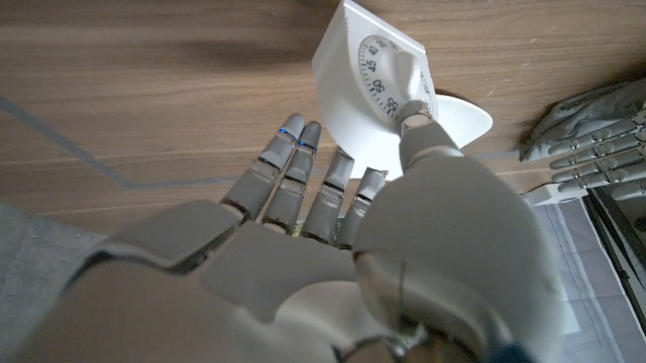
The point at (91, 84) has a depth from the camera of 23 cm.
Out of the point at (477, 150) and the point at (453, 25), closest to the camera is the point at (453, 25).
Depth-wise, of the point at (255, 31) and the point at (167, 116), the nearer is the point at (255, 31).
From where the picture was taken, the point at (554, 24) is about 24 cm away.
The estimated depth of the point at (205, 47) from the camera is 22 cm.
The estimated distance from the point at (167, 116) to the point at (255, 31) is 15 cm.
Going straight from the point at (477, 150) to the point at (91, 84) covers 60 cm.
